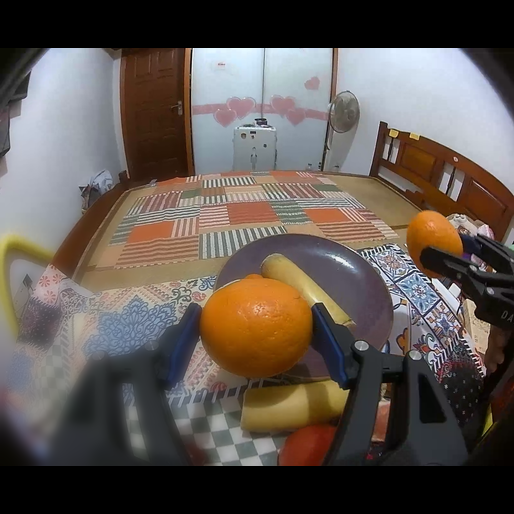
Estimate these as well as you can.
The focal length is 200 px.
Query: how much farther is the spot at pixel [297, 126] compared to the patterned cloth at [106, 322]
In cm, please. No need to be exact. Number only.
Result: 156
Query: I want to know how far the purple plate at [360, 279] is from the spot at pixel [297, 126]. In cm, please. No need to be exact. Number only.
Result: 208
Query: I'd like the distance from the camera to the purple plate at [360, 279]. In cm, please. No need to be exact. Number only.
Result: 22
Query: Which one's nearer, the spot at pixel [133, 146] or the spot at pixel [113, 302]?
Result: spot at pixel [113, 302]
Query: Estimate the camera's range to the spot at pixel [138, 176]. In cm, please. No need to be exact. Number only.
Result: 217
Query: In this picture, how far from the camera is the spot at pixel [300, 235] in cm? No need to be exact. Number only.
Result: 27
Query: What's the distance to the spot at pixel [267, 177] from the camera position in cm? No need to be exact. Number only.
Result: 109
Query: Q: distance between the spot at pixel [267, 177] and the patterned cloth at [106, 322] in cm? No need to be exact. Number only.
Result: 109
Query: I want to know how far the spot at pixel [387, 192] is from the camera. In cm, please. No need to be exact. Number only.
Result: 114
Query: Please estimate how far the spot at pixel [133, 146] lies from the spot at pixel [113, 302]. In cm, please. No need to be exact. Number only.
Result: 264
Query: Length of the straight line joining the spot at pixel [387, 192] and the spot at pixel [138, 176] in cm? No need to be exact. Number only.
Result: 282
